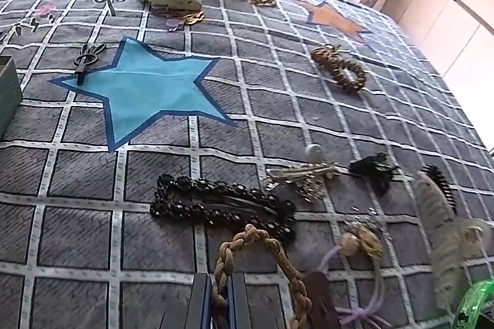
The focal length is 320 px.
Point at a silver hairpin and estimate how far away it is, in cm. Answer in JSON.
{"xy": [301, 175], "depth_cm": 20.3}
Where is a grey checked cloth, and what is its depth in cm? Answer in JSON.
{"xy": [92, 240], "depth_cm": 15.2}
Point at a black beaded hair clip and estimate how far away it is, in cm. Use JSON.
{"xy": [222, 203], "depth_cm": 17.7}
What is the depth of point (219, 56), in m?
0.27
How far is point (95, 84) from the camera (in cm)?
21.4
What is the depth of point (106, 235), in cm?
15.6
